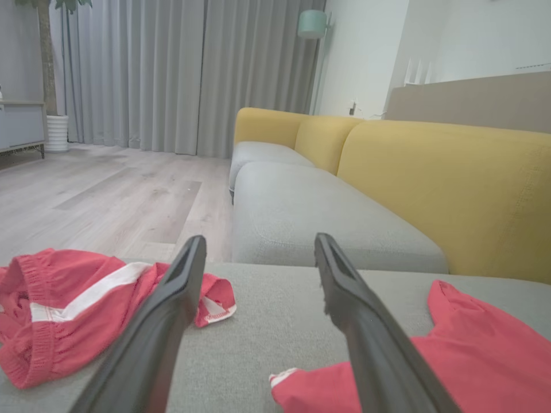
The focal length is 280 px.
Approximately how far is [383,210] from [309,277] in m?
0.656

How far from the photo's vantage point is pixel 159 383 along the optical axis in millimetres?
59

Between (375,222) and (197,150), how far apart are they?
10.839 feet

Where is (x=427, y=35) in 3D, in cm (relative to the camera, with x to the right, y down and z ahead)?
(94.7, -106.8, 180.8)

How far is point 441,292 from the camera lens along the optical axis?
0.414m

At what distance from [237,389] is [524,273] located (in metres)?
0.812

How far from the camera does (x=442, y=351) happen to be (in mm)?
270

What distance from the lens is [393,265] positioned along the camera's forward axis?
72.6 cm

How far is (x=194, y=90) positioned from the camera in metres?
3.527

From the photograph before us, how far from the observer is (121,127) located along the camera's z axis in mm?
3520

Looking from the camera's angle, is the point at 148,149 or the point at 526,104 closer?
the point at 526,104

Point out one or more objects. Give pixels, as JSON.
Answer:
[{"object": "garment", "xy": [494, 355]}]

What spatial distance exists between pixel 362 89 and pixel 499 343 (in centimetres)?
224.3

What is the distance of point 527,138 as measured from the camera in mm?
720

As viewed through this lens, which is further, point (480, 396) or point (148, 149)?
point (148, 149)

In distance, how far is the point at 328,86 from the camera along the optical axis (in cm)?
310.1

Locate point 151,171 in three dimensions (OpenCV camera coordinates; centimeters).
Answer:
(-116.6, -33.4, 258.7)

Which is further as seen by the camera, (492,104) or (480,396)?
(492,104)
